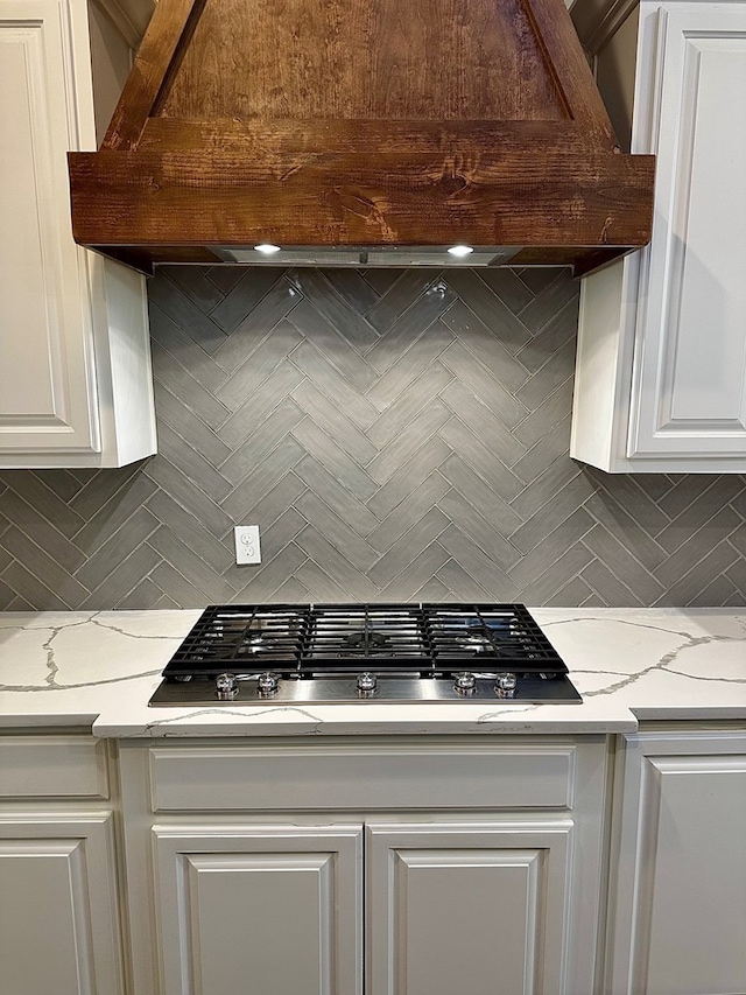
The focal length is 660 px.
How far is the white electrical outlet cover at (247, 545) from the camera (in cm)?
193.2
